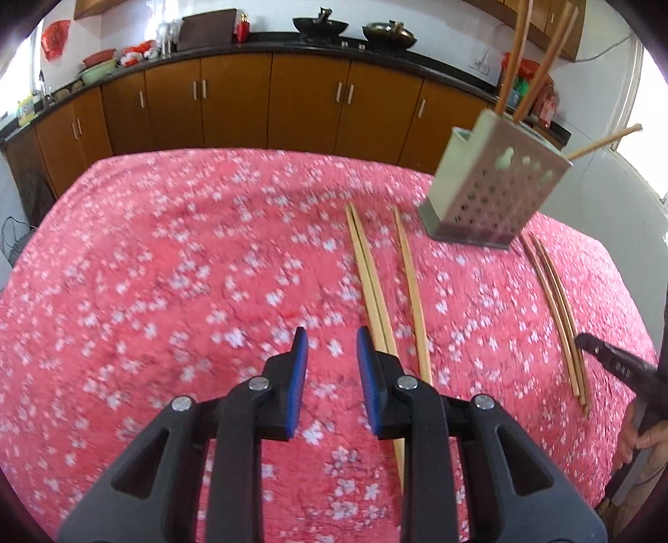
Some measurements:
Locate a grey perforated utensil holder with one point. column 497, row 188
